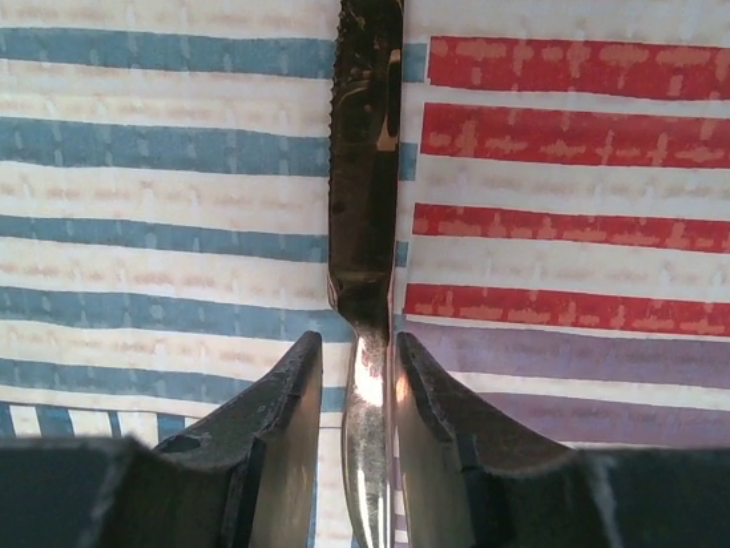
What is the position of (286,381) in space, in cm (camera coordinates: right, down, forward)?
(-1.6, 2.1, 10.2)

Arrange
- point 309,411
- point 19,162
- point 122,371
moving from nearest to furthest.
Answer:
point 309,411, point 19,162, point 122,371

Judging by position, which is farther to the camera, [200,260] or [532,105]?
[200,260]

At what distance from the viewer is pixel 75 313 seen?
0.167m

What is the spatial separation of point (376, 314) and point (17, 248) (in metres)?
0.114

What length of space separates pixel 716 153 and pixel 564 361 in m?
0.071

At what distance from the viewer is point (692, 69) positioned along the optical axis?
132mm

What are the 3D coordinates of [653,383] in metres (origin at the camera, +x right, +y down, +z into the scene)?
(0.090, 0.034, 0.161)

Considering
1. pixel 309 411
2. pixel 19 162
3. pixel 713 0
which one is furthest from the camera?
pixel 19 162

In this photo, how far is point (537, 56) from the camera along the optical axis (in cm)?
13.3

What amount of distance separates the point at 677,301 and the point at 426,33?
0.345 ft

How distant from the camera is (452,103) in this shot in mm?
138

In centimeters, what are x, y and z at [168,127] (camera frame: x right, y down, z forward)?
(-5.5, -4.1, 14.5)

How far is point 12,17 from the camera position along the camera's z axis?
0.138 m

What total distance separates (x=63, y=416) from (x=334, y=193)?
12.8 centimetres

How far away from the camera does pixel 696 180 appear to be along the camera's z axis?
141mm

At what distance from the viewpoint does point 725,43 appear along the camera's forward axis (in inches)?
5.09

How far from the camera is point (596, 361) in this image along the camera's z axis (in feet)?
0.525

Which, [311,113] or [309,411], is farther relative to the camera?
[311,113]

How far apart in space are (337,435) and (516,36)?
13.2 cm

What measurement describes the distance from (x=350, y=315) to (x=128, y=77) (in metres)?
0.090

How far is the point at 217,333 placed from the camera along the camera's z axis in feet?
0.545
